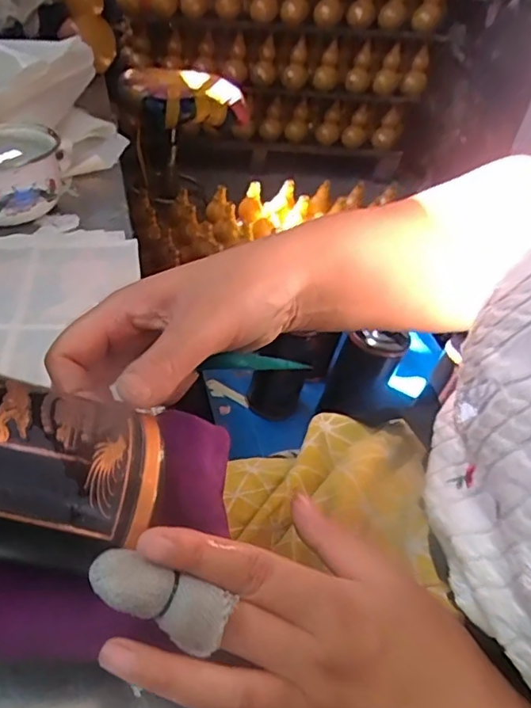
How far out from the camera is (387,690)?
20.1 centimetres

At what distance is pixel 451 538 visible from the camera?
9.42 inches

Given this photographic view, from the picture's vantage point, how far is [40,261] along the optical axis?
1.671 ft

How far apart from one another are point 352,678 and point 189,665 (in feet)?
0.220

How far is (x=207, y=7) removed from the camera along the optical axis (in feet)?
7.384

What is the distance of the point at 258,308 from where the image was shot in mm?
262

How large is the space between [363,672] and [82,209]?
0.568m

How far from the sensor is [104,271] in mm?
513

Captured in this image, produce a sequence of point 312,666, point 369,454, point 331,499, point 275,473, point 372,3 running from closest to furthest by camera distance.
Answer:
point 312,666
point 331,499
point 369,454
point 275,473
point 372,3

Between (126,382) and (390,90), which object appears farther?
(390,90)

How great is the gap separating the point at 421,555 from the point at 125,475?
179mm

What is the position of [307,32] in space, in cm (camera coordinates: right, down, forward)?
(8.0, -107.6, 228.7)

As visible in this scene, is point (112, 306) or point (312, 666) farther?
point (112, 306)

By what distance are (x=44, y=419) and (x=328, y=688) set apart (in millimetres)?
155

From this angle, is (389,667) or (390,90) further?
(390,90)

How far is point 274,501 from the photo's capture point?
40.1 cm

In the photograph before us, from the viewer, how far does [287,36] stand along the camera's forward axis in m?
2.323

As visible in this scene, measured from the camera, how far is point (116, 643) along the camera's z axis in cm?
17.0

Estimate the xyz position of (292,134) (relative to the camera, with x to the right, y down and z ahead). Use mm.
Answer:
(43, -800, 2415)

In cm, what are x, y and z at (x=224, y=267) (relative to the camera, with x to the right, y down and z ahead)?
(-2.4, -3.6, 26.6)

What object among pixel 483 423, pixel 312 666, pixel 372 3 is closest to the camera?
pixel 312 666

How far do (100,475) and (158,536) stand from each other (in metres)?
0.032

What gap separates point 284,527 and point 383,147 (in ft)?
7.503
